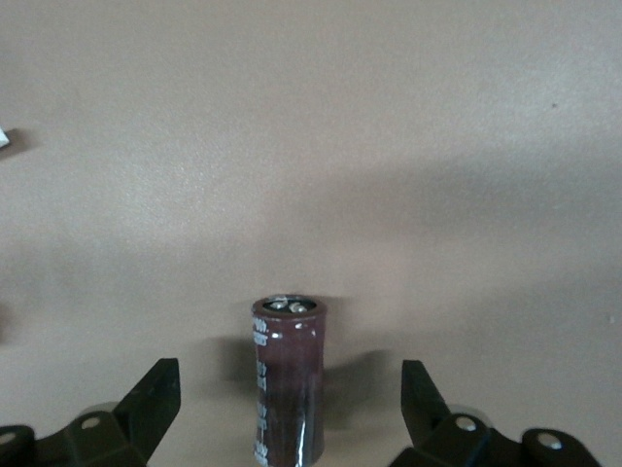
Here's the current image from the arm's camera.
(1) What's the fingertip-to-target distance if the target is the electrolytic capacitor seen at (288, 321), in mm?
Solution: 43
